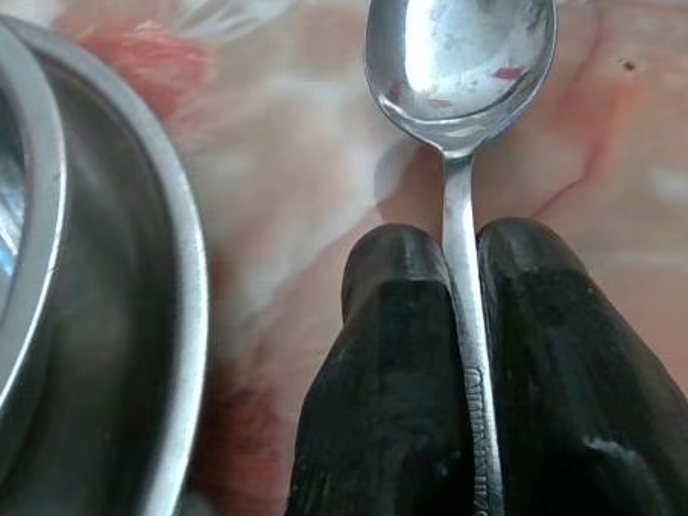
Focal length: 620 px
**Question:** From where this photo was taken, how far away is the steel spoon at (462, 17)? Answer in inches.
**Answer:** Maybe 4.9 inches.

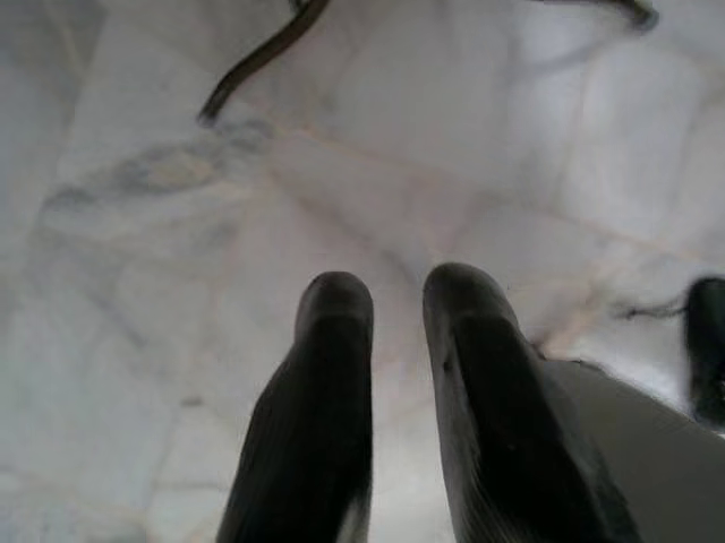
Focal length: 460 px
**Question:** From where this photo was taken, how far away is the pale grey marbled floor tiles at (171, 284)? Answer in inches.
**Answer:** Maybe 26.8 inches.

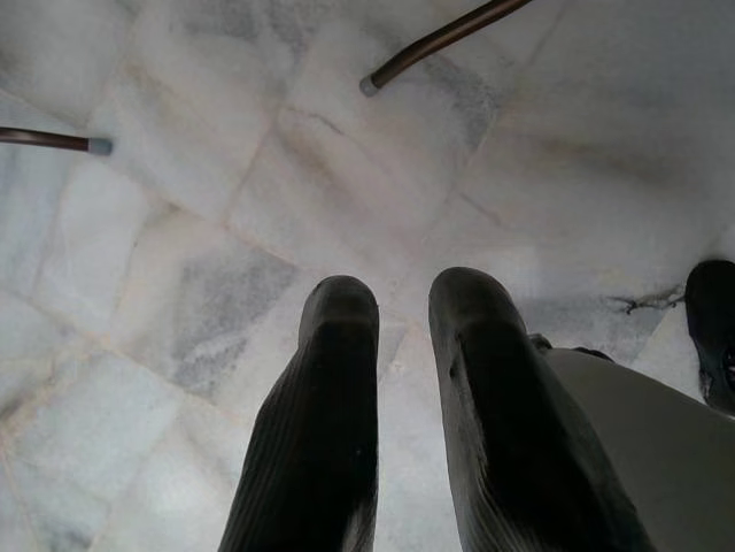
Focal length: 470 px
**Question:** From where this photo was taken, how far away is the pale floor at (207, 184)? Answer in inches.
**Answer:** Maybe 27.2 inches.

